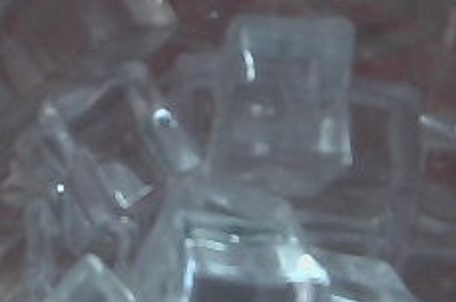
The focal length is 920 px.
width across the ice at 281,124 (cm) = 2
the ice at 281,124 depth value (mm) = 148
